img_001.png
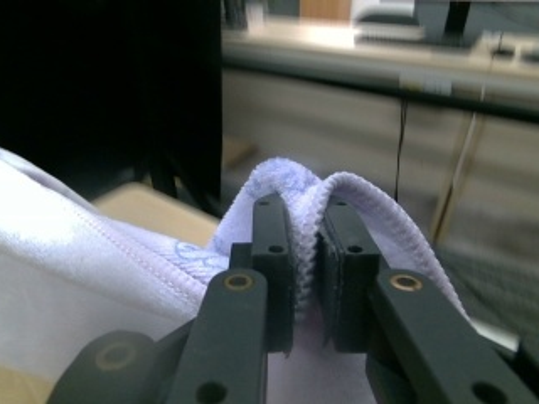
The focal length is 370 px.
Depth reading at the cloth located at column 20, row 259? approximately 13.5 centimeters
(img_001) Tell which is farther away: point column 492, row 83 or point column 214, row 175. point column 214, row 175
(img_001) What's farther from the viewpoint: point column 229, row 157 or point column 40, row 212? point column 229, row 157
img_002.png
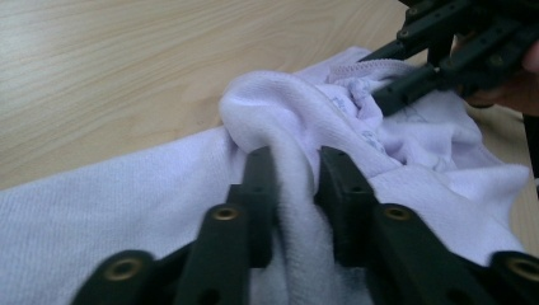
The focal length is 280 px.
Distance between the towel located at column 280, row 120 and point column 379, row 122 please approximately 7.1 centimeters
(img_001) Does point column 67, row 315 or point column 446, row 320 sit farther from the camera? point column 67, row 315
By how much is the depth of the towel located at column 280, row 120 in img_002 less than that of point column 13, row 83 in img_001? 76.2 centimeters
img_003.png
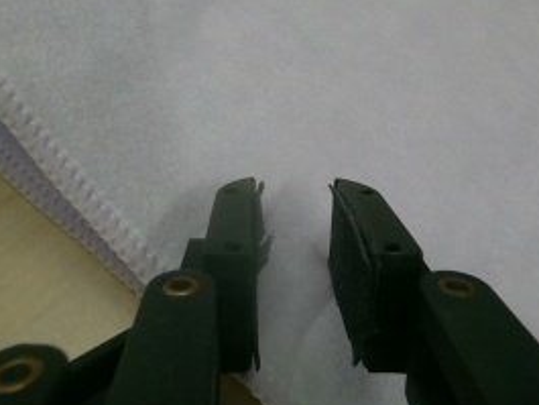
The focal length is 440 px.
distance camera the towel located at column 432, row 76 approximately 18.6 centimeters
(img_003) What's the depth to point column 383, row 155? approximately 15.2 centimeters
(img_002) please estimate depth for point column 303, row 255 approximately 8.2 centimeters
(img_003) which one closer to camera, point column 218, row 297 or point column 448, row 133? point column 218, row 297
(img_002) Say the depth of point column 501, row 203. approximately 16.3 centimeters
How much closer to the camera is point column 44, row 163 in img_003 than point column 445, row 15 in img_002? 8.8 centimeters
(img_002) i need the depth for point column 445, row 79 approximately 16.4 centimeters
